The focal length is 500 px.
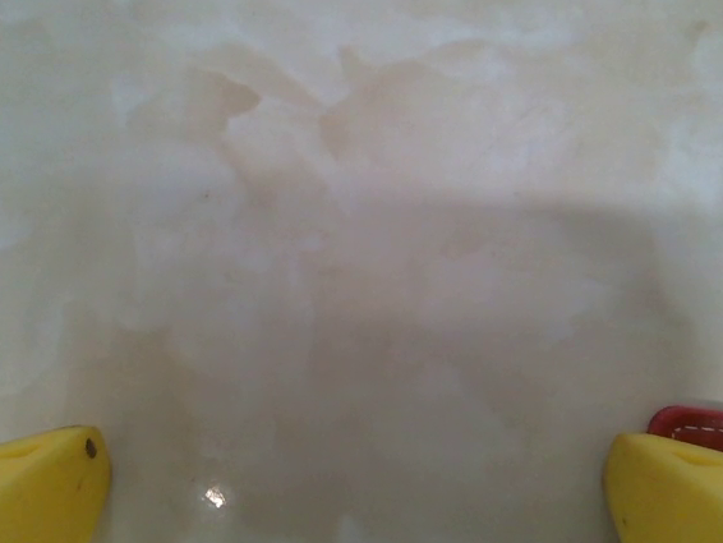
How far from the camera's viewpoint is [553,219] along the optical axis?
92 mm

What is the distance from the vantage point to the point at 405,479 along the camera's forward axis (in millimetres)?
95

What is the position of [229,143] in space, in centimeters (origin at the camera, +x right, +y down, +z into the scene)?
(-2.4, -2.3, 9.1)

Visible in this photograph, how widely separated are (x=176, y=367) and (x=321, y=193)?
4.2 centimetres

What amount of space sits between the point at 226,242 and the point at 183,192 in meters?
0.012

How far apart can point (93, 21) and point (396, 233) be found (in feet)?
0.222

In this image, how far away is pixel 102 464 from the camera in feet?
0.303

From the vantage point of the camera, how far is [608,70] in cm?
9.1

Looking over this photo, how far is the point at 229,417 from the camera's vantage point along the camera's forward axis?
94 mm

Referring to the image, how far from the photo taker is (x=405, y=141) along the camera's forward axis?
9.1cm

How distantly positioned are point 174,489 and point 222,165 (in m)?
0.062

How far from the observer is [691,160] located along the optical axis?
0.092 metres

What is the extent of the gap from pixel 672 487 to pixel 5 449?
105 millimetres

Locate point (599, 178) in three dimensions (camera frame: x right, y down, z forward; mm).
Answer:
(43, -17, 92)

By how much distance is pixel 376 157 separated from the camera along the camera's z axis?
3.61 inches

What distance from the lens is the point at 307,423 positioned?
0.094m

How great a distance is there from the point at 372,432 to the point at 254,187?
0.166ft

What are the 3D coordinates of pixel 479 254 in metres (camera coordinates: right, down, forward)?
(0.022, -0.003, 0.093)
